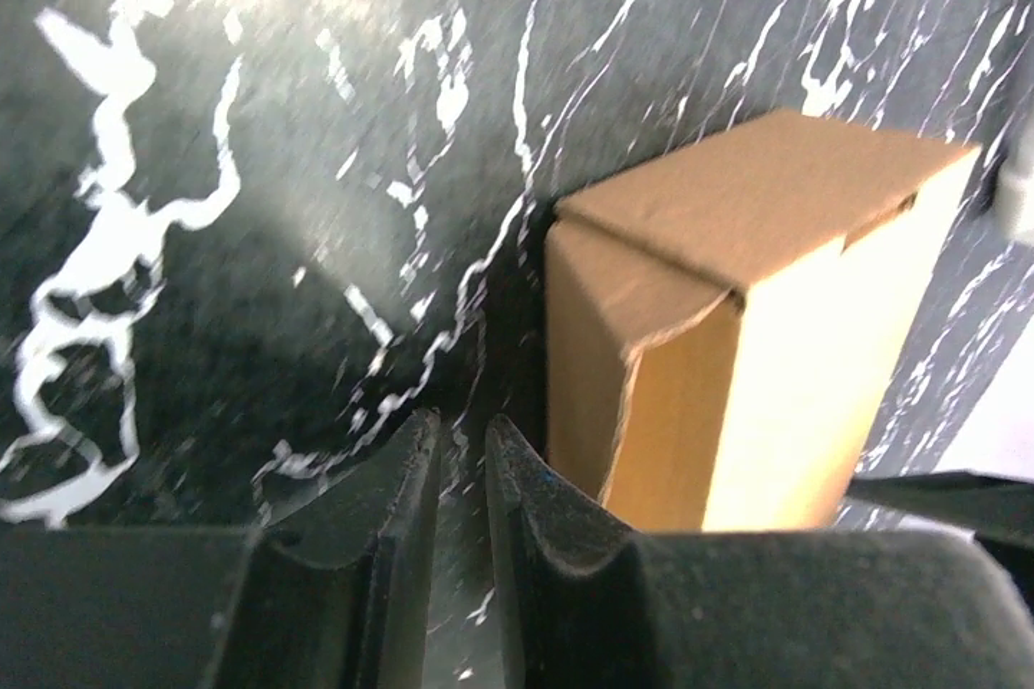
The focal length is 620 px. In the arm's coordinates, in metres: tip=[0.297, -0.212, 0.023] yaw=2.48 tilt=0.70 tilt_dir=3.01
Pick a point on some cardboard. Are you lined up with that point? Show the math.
Cardboard: pixel (741, 259)
Going straight down, the gripper lands at: (444, 411)
Error right in the picture ≈ 0.038 m
Error up in the picture ≈ 0.047 m
Picture right, in the arm's axes = (cos(yaw), sin(yaw)) = (cos(2.48), sin(2.48)) = (-0.789, 0.614)
Picture up, in the arm's axes = (-sin(yaw), cos(yaw)) = (-0.614, -0.789)
Move = error right · picture right + error up · picture up = 0.038 · (-0.789, 0.614) + 0.047 · (-0.614, -0.789) = (-0.059, -0.014) m
New position = tip + move = (0.297, -0.212) + (-0.059, -0.014) = (0.238, -0.226) m
Length of the move = √((-0.059)² + (-0.014)²) = 0.061 m
Lined up (within 0.02 m)? 0.061 ≥ 0.02, so no
